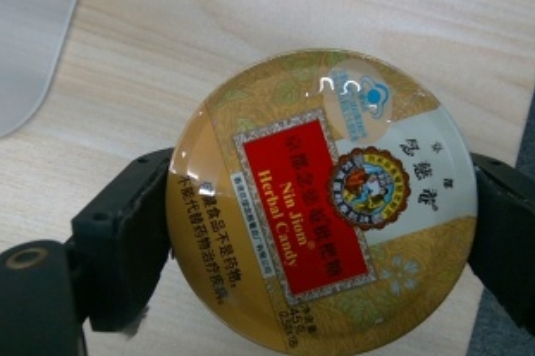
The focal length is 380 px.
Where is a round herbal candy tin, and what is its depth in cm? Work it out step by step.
Location: (322, 205)
Opposite edges: (167, 202), (475, 202)
Size in the image = 475 - 167 = 308 px
Actual size: about 6.5 cm
Distance = focal length * actual size / size in the image = 380 * 6.5 / 308 = 8.0 cm
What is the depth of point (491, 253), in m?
0.08
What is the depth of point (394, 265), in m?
0.08
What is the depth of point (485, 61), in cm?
13.2
